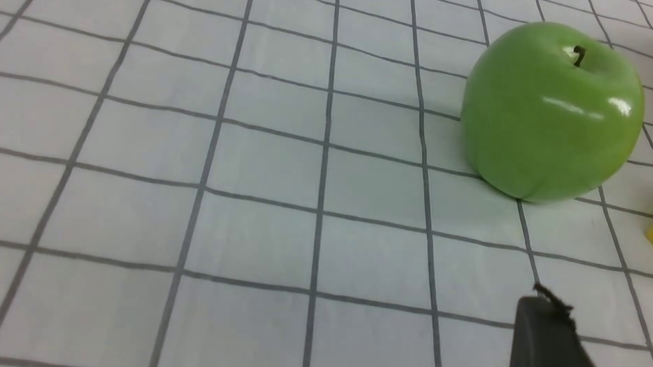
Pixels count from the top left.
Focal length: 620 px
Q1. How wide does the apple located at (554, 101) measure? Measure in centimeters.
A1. 7.7

